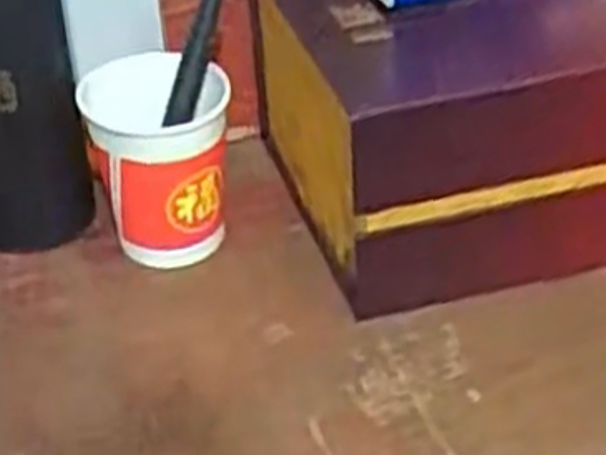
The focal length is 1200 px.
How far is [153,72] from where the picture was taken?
58.0 centimetres

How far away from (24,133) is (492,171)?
22.4 centimetres

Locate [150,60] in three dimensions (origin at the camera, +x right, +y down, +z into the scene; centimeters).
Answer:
(-7.4, -8.1, 57.7)

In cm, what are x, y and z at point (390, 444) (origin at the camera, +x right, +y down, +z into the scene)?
(3.5, 8.7, 48.7)

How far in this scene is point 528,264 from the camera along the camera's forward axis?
561 millimetres

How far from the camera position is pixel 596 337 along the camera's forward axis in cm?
53.5

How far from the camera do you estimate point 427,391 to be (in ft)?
1.67

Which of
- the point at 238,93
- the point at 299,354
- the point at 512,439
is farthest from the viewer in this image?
the point at 238,93

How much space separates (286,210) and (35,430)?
18.9 cm

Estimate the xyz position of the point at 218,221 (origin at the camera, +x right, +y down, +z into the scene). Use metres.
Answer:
(-0.041, -0.003, 0.584)

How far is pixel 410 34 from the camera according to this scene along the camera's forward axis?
56.8 cm

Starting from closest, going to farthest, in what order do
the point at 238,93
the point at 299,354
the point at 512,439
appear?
the point at 512,439 < the point at 299,354 < the point at 238,93

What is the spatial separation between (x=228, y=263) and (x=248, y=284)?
0.02 metres

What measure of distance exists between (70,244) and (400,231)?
0.564 feet

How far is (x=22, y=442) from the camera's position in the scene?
489mm

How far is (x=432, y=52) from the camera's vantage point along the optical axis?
0.58 meters

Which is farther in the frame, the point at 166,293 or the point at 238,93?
the point at 238,93

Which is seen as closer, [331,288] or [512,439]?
[512,439]

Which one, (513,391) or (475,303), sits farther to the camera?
(475,303)

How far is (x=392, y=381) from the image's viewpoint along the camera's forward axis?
0.52 metres

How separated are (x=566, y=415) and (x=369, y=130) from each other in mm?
140

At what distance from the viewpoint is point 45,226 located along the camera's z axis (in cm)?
61.2

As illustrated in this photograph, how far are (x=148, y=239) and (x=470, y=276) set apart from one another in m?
0.15
